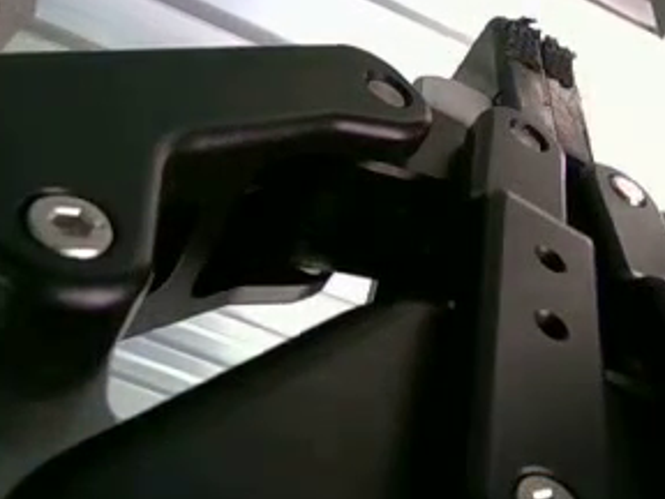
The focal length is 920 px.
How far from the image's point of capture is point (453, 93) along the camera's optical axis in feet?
0.47

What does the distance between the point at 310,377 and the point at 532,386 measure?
2.0 centimetres

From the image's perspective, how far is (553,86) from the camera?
0.16 meters

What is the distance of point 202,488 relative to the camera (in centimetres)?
6.8

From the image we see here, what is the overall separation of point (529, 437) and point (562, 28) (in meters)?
0.32

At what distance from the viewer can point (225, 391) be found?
0.254ft

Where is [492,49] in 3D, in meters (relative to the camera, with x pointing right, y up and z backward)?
(0.029, 0.036, -0.163)

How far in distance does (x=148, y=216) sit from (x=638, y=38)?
0.32m

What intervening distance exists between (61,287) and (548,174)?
7.2cm

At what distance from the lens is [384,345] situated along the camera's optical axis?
0.294 ft

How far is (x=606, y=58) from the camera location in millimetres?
370

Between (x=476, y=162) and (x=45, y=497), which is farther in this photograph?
(x=476, y=162)

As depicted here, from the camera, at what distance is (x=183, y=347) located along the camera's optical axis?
1.681 ft

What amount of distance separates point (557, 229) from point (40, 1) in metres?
0.34

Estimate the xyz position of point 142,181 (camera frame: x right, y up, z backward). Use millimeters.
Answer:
(-17, 6, -87)

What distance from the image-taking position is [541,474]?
0.237ft

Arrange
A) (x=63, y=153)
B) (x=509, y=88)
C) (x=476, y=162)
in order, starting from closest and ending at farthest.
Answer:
1. (x=63, y=153)
2. (x=476, y=162)
3. (x=509, y=88)

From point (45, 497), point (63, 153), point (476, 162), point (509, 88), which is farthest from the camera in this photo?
point (509, 88)

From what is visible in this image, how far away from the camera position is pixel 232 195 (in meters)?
0.10

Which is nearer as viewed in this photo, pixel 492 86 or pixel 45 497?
pixel 45 497

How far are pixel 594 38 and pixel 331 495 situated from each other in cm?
32.9

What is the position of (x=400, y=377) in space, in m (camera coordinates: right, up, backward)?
(0.007, -0.012, -0.087)

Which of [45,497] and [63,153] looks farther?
[63,153]
